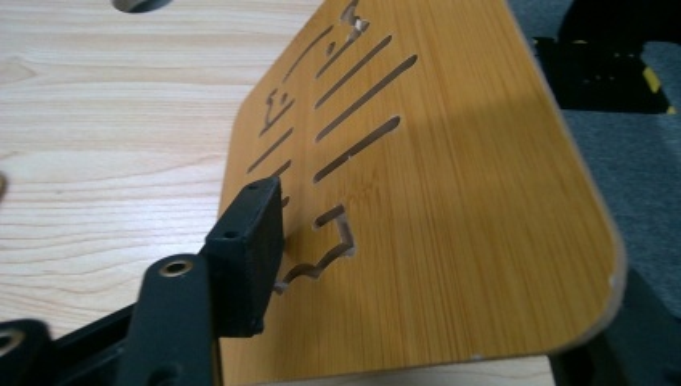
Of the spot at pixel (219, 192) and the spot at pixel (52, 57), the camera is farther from the spot at pixel (52, 57).
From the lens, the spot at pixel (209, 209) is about 0.17 metres away.
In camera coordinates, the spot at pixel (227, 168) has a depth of 0.18 metres.
